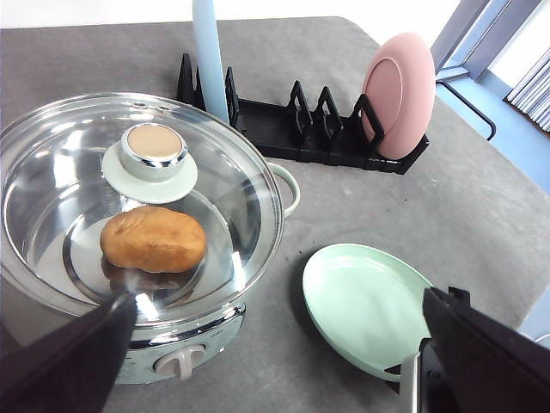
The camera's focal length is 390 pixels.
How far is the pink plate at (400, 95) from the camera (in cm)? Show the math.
Actual size ≈ 19.2 cm
Opposite edges: (399, 34), (399, 158)
Apparent size = 158 - 34 = 124 px
Distance from the camera = focal length × actual size / apparent size = 390 × 19.2 / 124 = 60.4 cm
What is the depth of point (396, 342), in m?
0.484
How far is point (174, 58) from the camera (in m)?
0.702
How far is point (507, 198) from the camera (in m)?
0.789
